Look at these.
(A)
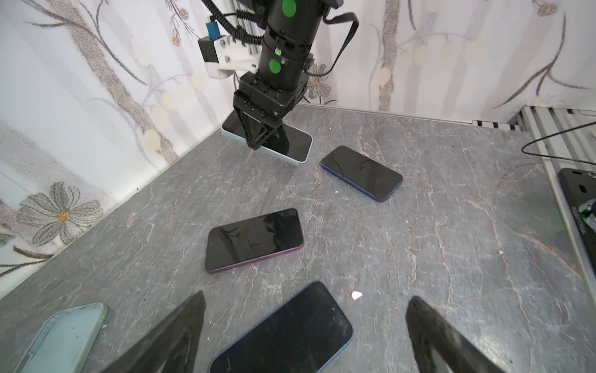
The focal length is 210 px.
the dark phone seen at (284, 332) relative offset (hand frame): 2.2 cm to the left, 15.5 cm down, 7.7 cm forward
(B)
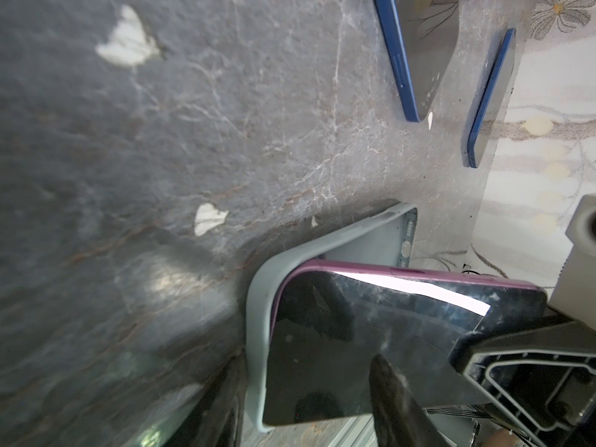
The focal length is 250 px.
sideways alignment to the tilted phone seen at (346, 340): 1.7 cm to the right
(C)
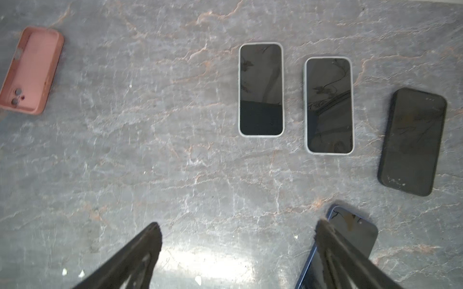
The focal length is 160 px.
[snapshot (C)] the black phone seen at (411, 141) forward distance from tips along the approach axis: 15.8 cm
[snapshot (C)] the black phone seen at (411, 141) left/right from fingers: 27.0 cm to the right
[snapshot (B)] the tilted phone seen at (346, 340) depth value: 10.0 cm
